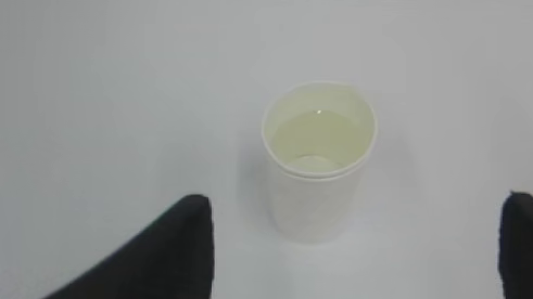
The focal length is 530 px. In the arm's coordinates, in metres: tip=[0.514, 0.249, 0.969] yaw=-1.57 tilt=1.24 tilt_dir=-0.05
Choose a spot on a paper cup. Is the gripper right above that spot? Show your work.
Paper cup: pixel (317, 160)
Spot straight below the gripper: below the image
Offset right in the image ≈ 0.002 m
Offset up in the image ≈ 0.177 m
Image right, in the arm's axes = (cos(yaw), sin(yaw)) = (cos(-1.57), sin(-1.57)) = (0.001, -1.000)
Image up, in the arm's axes = (-sin(yaw), cos(yaw)) = (1.000, 0.001)
Move = offset right × image right + offset up × image up = 0.002 × (0.001, -1.000) + 0.177 × (1.000, 0.001) = (0.177, -0.002) m
Target = tip + move = (0.514, 0.249) + (0.177, -0.002) = (0.691, 0.247) m
Length of the move = √(0.177² + (-0.002)²) = 0.177 m
Lined up (within 0.02 m)? 0.177 ≥ 0.02, so no
